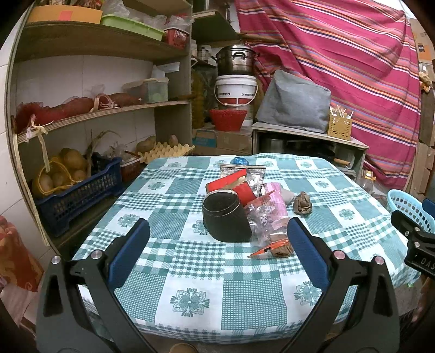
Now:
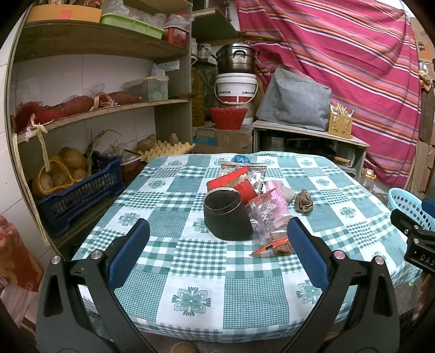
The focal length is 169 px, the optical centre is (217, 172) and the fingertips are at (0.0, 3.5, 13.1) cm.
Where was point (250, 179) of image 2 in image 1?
[249, 181]
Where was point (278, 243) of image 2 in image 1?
[276, 245]
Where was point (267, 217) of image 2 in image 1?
[266, 219]
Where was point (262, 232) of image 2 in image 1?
[261, 234]
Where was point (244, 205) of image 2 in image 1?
[243, 207]
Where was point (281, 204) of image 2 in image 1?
[280, 206]
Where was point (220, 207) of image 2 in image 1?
[219, 209]
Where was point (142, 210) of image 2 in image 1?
[141, 212]
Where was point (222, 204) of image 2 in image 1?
[221, 206]
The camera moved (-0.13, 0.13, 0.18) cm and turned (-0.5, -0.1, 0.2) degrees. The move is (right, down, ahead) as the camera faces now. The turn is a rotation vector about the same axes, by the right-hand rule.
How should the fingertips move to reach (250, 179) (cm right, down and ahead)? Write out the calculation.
Match in image 1: (249, 181)
Lens distortion: small
Without the rotation = (249, 181) rotated by (0.5, 0.1, -0.2) degrees = (249, 179)
Disparity in x = 249 - 250 = -1 px, too small to triangulate
Estimated depth ~ 31.5 cm
Right of the camera = (x - centre x) * depth / focal length = (250 - 217) * 31.5 / 169 = 6.2 cm
Down from the camera = (y - centre y) * depth / focal length = (179 - 172) * 31.5 / 169 = 1.3 cm
Offset = (right, down, depth) - fingertips = (6.2, 1.3, 31.5) - (0.0, 3.5, 13.1) = (6.2, -2.2, 18.4) cm
Between the fingers? no
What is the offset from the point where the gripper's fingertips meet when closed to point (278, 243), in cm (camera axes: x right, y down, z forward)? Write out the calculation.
Match in image 1: (276, 245)
Lens distortion: too large to triangulate
Estimated depth ~ 20.2 cm
Right of the camera ~ 8.2 cm
Down from the camera ~ 9.6 cm
Offset = (right, down, depth) - fingertips = (8.2, 9.6, 20.2) - (0.0, 3.5, 13.1) = (8.2, 6.1, 7.1) cm
Between the fingers? no
